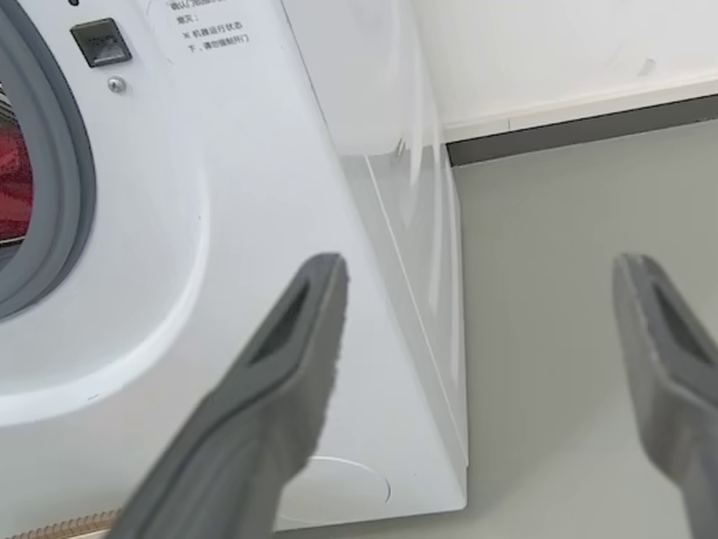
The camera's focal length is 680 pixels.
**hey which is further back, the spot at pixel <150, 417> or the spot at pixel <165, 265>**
the spot at pixel <150, 417>

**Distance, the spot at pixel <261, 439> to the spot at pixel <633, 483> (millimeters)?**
603mm

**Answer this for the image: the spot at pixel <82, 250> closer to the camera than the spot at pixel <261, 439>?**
no

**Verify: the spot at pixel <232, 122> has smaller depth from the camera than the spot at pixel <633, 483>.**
yes

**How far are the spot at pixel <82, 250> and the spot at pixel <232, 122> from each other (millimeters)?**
160mm

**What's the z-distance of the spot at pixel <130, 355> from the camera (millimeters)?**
512mm

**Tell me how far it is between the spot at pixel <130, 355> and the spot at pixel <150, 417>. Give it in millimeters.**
53mm

